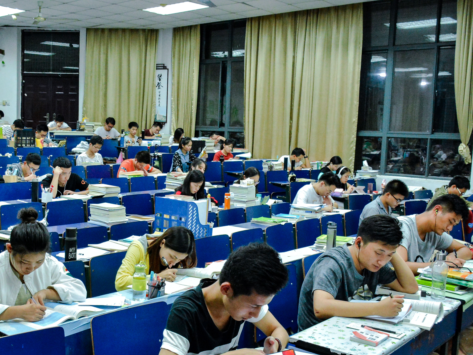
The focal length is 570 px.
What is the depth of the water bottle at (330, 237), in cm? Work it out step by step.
Endpoints: (331, 221), (330, 249)
Real size ~ 21.2 cm
Size in the image = sqrt((331 - 330)**2 + (249 - 221)**2) = 28 px
Distance from the camera = focal length * real size / size in the image = 570 * 21.2 / 28 = 431.6 cm
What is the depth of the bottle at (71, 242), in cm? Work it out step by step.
Endpoints: (70, 227), (70, 261)
Real size ~ 22.0 cm
Size in the image = 261 - 227 = 34 px
Distance from the camera = focal length * real size / size in the image = 570 * 22.0 / 34 = 368.8 cm
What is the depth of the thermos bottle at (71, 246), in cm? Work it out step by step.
Endpoints: (70, 227), (70, 261)
Real size ~ 22.0 cm
Size in the image = 261 - 227 = 34 px
Distance from the camera = focal length * real size / size in the image = 570 * 22.0 / 34 = 368.8 cm
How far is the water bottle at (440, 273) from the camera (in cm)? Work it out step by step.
Endpoints: (439, 251), (438, 300)
Real size ~ 24.2 cm
Size in the image = sqrt((439 - 438)**2 + (300 - 251)**2) = 49 px
Distance from the camera = focal length * real size / size in the image = 570 * 24.2 / 49 = 281.5 cm
